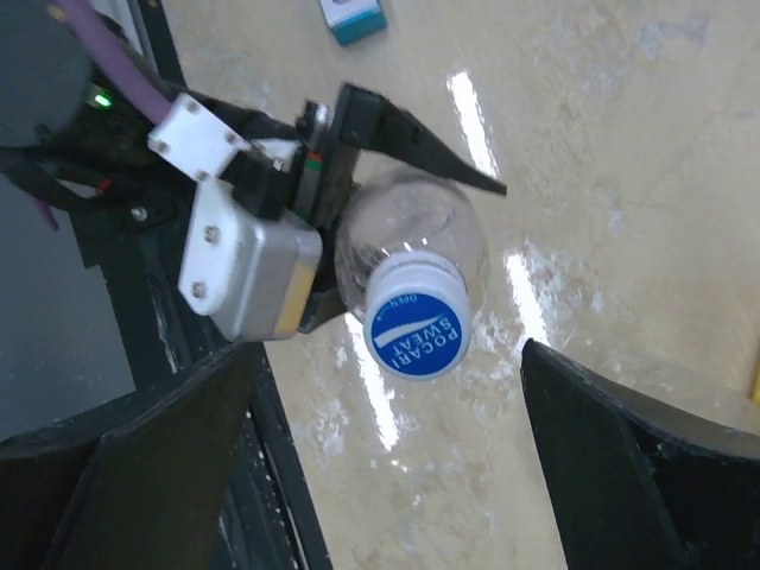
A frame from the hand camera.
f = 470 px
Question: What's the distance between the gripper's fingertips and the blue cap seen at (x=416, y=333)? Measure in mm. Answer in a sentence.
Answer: The gap from the gripper tips to the blue cap seen at (x=416, y=333) is around 28 mm.

